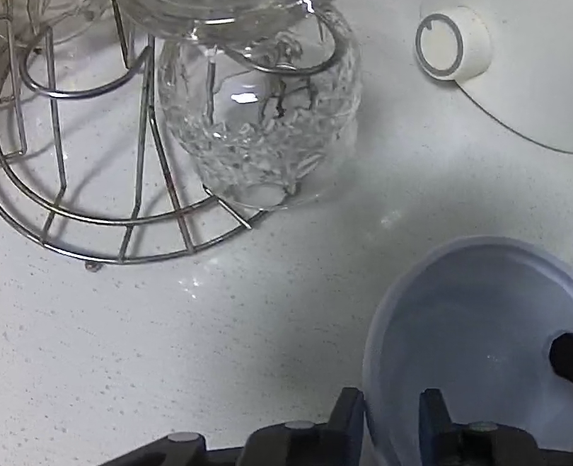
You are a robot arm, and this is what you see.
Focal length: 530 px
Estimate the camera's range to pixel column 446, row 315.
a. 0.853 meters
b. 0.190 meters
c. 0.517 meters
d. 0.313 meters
b
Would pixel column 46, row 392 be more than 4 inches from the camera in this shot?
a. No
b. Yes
b
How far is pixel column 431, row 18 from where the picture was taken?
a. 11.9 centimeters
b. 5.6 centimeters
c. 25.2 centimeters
c
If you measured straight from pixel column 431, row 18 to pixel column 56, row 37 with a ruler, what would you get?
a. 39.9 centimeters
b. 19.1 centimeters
b
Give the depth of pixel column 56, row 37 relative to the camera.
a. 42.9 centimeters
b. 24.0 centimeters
b
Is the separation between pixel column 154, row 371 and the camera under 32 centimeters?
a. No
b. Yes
b
